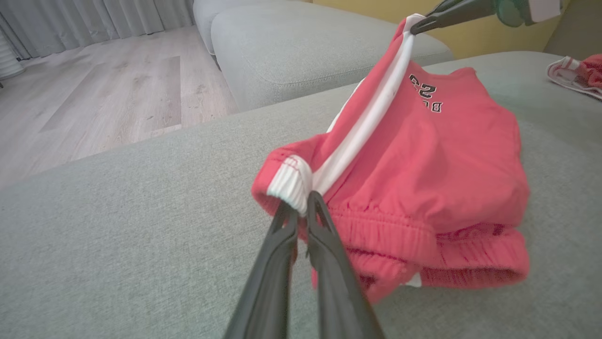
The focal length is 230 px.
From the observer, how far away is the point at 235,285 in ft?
0.456

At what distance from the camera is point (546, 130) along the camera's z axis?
0.225 meters

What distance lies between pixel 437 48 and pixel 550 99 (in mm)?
398

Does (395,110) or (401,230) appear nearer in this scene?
(401,230)

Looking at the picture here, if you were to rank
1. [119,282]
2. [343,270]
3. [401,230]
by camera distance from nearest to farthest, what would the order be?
[343,270] < [401,230] < [119,282]

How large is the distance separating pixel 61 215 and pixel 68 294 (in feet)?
0.304

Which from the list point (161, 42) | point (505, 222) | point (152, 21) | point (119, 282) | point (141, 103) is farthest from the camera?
point (152, 21)

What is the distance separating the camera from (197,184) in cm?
20.6

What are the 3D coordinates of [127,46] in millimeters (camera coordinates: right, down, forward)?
(-1766, -1354, 2268)

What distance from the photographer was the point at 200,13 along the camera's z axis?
1547mm

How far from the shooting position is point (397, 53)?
226 millimetres

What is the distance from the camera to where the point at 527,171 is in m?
0.186

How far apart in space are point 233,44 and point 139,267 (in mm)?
793

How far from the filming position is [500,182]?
0.141 metres

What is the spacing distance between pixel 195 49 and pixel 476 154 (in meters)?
2.318

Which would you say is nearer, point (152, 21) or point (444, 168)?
point (444, 168)

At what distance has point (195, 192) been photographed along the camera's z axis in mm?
198

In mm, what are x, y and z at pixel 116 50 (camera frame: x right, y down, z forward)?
(-1813, -1271, 2185)

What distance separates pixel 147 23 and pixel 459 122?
3.554 meters

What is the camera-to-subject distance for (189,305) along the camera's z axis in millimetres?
132

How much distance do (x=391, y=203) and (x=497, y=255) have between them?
0.058 m

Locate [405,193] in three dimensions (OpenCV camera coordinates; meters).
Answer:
(0.052, 0.007, 0.113)

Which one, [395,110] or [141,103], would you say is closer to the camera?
[395,110]
